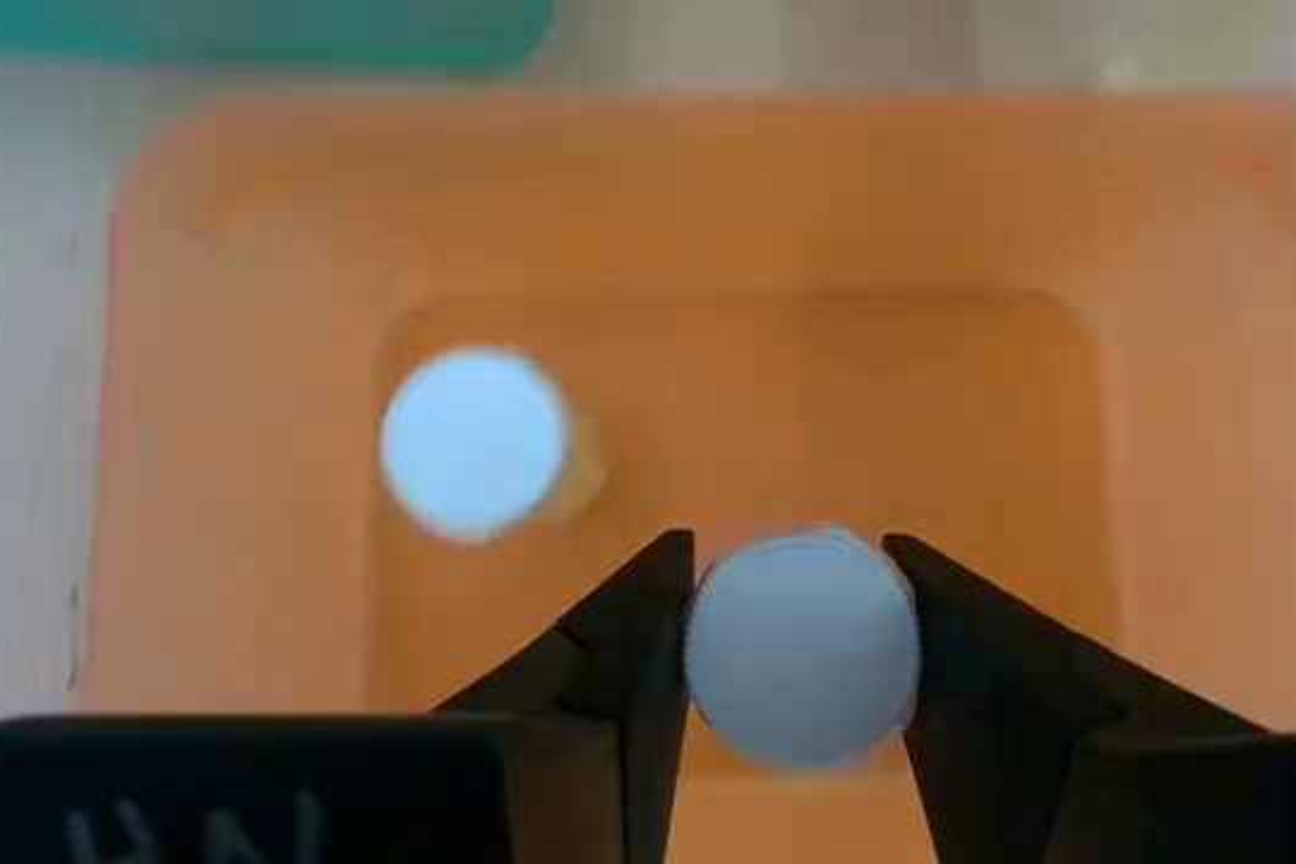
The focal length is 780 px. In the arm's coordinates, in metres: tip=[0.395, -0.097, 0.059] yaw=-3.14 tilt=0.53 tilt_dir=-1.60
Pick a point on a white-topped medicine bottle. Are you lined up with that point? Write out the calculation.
White-topped medicine bottle: at (802, 654)
Going straight down, the gripper lands at: (793, 576)
Offset right in the image ≈ -0.002 m
Offset up in the image ≈ -0.008 m
Image right, in the arm's axes = (cos(yaw), sin(yaw)) = (cos(-3.14), sin(-3.14)) = (-1.000, -0.002)
Image up, in the arm's axes = (-sin(yaw), cos(yaw)) = (0.002, -1.000)
Move = offset right * image right + offset up * image up = -0.002 * (-1.000, -0.002) + (-0.008) * (0.002, -1.000) = (0.002, 0.008) m
Target = tip + move = (0.395, -0.097) + (0.002, 0.008) = (0.397, -0.089) m
Length of the move = sqrt(0.002^2 + 0.008^2) = 0.008 m
Lined up (within 0.02 m)? 0.008 < 0.02, so yes
